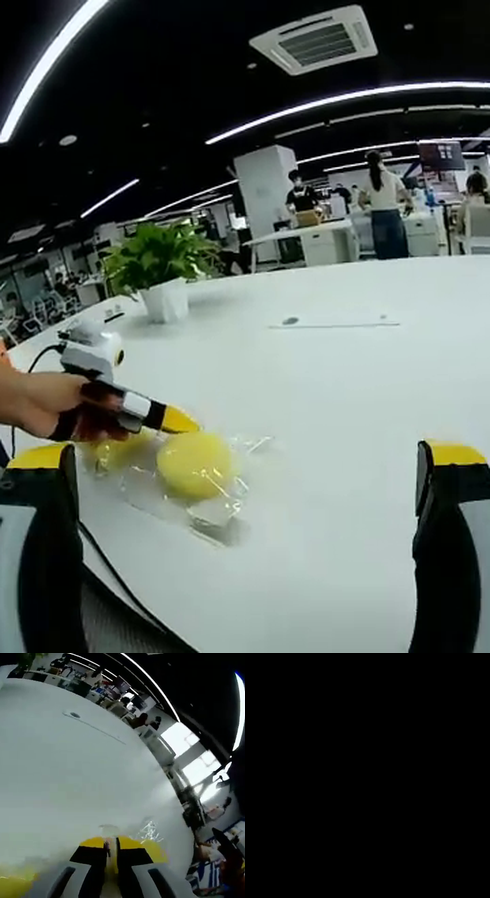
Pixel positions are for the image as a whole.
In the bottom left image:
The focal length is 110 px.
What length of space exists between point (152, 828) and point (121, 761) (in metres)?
0.202

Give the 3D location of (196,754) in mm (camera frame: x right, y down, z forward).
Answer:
(3257, -1000, 3858)

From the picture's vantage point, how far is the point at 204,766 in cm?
358.2

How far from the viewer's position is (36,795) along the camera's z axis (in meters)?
0.095

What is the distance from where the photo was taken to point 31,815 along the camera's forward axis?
0.252ft

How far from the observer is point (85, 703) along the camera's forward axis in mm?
539

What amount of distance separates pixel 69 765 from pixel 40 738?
3.16 inches

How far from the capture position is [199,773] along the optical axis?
365.8 centimetres

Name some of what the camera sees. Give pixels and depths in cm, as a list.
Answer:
- yellow block (150,849): 11.7 cm

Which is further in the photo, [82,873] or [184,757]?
[184,757]

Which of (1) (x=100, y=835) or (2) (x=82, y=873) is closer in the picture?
(2) (x=82, y=873)

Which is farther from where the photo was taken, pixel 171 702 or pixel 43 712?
pixel 171 702

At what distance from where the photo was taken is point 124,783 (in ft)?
0.831

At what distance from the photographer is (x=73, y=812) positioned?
0.119 meters

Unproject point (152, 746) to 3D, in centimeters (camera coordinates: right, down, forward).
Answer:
(30.3, -29.3, 102.0)

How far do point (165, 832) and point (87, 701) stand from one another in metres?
0.855

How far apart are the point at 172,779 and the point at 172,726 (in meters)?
4.093

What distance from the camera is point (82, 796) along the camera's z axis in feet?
0.481
